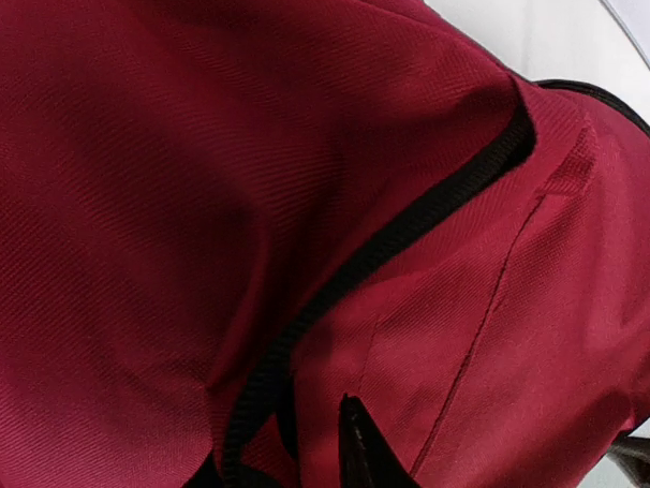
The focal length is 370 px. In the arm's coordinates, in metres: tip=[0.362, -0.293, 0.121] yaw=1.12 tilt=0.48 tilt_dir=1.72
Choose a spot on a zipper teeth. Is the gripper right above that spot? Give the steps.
Zipper teeth: at (254, 407)
Where the gripper would land: (301, 400)
Gap right in the image ~ -0.016 m
Gap up in the image ~ 0.010 m
Image right, in the arm's axes = (cos(yaw), sin(yaw)) = (cos(1.12), sin(1.12)) = (0.436, 0.900)
Image up, in the arm's axes = (-sin(yaw), cos(yaw)) = (-0.900, 0.436)
Move = gap right * image right + gap up * image up = -0.016 * (0.436, 0.900) + 0.010 * (-0.900, 0.436) = (-0.016, -0.010) m
Goal = tip + move = (0.362, -0.293) + (-0.016, -0.010) = (0.346, -0.303) m
Distance to move = sqrt((-0.016)**2 + (-0.010)**2) = 0.019 m
Lined up (within 0.02 m)? 0.019 < 0.02, so yes
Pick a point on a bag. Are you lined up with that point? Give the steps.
Bag: at (268, 197)
Where the gripper would land: (301, 400)
Gap right in the image ~ -0.005 m
Gap up in the image ~ 0.058 m
Image right, in the arm's axes = (cos(yaw), sin(yaw)) = (cos(1.12), sin(1.12)) = (0.436, 0.900)
Image up, in the arm's axes = (-sin(yaw), cos(yaw)) = (-0.900, 0.436)
Move = gap right * image right + gap up * image up = -0.005 * (0.436, 0.900) + 0.058 * (-0.900, 0.436) = (-0.054, 0.021) m
Goal = tip + move = (0.362, -0.293) + (-0.054, 0.021) = (0.308, -0.272) m
Distance to move = sqrt((-0.054)**2 + 0.021**2) = 0.058 m
Lined up (within 0.02 m)? 0.058 >= 0.02, so no
